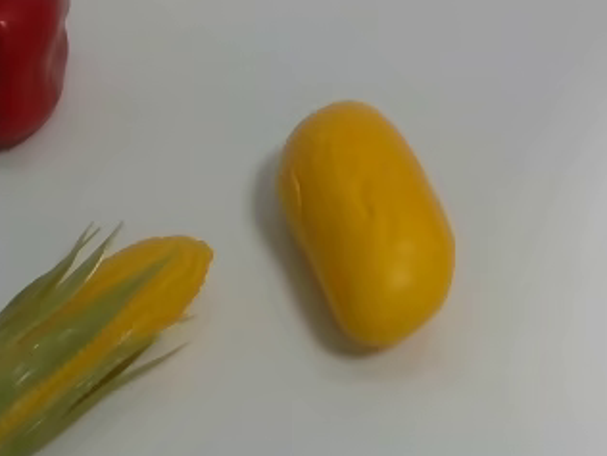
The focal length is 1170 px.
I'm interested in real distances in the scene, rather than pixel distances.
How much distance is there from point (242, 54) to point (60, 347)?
0.22 meters

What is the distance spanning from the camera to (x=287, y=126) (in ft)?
1.83

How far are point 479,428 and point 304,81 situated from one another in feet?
0.68

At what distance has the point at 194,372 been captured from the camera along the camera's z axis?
18.18 inches

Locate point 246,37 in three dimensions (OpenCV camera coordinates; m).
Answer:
(-0.029, -0.097, 0.599)

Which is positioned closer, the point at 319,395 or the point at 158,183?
the point at 319,395

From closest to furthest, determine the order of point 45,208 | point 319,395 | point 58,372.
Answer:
point 58,372 < point 319,395 < point 45,208

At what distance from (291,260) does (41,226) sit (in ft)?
0.36

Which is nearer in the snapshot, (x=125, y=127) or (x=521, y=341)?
(x=521, y=341)

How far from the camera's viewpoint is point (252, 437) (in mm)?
443

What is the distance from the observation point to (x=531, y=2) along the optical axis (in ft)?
2.06

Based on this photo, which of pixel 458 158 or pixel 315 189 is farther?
pixel 458 158

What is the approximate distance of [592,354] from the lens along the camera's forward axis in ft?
1.56

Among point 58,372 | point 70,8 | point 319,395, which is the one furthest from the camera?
point 70,8

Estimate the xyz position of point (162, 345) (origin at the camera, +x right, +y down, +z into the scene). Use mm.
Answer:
(-57, 47, 470)

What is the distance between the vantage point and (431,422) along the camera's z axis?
451mm

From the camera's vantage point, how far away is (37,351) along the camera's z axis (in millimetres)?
419

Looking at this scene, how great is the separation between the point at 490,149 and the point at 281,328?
0.14 metres

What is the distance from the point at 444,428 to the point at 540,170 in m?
0.15

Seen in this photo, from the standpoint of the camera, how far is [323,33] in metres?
0.60

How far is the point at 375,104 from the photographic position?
0.57m

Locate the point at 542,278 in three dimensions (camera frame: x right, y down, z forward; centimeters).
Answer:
(10.1, 2.1, 50.2)

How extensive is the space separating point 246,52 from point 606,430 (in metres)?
0.26
